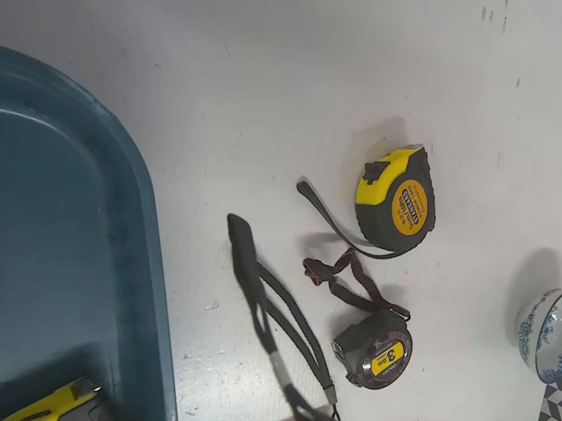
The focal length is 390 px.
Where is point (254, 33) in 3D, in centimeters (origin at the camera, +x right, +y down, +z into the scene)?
(-1.2, -10.9, 29.1)

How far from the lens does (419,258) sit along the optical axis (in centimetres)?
38.1

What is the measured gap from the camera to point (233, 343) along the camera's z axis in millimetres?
309

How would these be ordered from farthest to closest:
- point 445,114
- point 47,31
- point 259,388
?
point 445,114 > point 259,388 > point 47,31

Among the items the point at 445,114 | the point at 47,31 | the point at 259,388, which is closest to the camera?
the point at 47,31

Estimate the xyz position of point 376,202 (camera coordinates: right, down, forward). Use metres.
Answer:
(0.076, -0.006, 0.298)

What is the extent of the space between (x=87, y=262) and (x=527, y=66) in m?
0.466

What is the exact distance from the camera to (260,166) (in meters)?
0.302

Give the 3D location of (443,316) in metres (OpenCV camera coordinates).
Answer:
(0.188, 0.114, 0.410)

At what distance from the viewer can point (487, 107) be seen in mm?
397

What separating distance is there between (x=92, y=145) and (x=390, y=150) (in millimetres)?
222

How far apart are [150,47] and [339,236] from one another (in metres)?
0.177

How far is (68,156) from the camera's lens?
9.87 inches

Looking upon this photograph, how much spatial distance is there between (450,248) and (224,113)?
0.264m

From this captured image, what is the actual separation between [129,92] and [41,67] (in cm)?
8.1

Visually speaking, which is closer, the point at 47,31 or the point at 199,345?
the point at 47,31

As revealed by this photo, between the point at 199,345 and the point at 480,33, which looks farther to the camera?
the point at 480,33

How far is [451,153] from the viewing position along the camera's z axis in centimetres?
38.2

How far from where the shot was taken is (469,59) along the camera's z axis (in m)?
0.376

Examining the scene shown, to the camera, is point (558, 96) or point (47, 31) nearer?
point (47, 31)

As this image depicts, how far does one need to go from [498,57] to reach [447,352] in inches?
12.50

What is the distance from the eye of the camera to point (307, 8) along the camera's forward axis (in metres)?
0.303

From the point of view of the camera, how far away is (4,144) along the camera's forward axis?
241 millimetres
